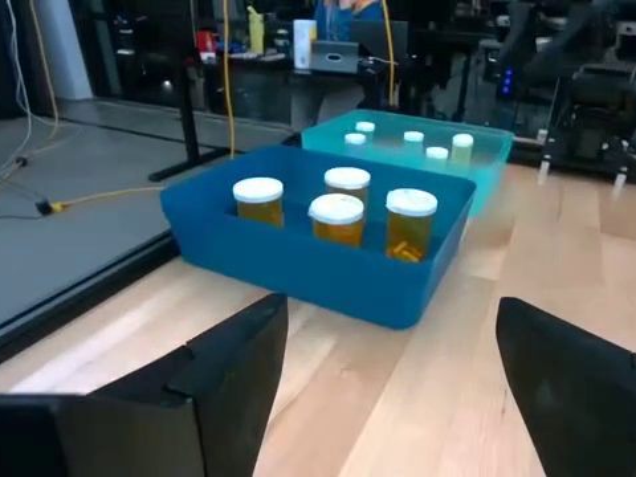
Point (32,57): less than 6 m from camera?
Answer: yes
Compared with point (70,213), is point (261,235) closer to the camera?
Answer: yes
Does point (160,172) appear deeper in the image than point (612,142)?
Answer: yes
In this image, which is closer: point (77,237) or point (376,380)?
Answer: Point (376,380), it seems.
